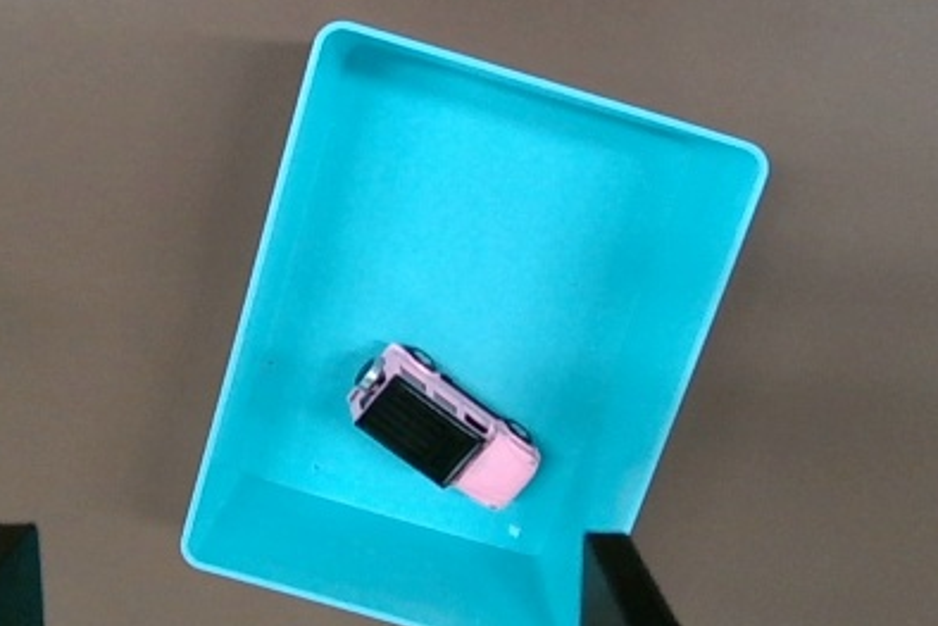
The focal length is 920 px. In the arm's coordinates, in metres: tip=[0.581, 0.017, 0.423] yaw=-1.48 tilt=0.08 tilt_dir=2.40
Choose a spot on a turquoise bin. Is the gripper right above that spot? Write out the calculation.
Turquoise bin: pixel (520, 224)
Where the gripper would land: (397, 197)
Offset right in the picture ≈ 0.076 m
Offset up in the picture ≈ -0.017 m
Picture right, in the arm's axes = (cos(yaw), sin(yaw)) = (cos(-1.48), sin(-1.48)) = (0.091, -0.996)
Picture up, in the arm's axes = (-sin(yaw), cos(yaw)) = (0.996, 0.091)
Move = offset right * picture right + offset up * picture up = 0.076 * (0.091, -0.996) + (-0.017) * (0.996, 0.091) = (-0.010, -0.077) m
Target = tip + move = (0.581, 0.017) + (-0.010, -0.077) = (0.571, -0.060) m
Distance to move = sqrt((-0.010)^2 + (-0.077)^2) = 0.078 m
Lined up (within 0.02 m)? 0.078 >= 0.02, so no
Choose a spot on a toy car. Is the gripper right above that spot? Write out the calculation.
Toy car: pixel (408, 403)
Where the gripper would land: (397, 197)
Offset right in the picture ≈ 0.007 m
Offset up in the picture ≈ -0.116 m
Picture right, in the arm's axes = (cos(yaw), sin(yaw)) = (cos(-1.48), sin(-1.48)) = (0.091, -0.996)
Picture up, in the arm's axes = (-sin(yaw), cos(yaw)) = (0.996, 0.091)
Move = offset right * picture right + offset up * picture up = 0.007 * (0.091, -0.996) + (-0.116) * (0.996, 0.091) = (-0.115, -0.018) m
Target = tip + move = (0.581, 0.017) + (-0.115, -0.018) = (0.466, -0.001) m
Distance to move = sqrt((-0.115)^2 + (-0.018)^2) = 0.116 m
Lined up (within 0.02 m)? 0.116 >= 0.02, so no
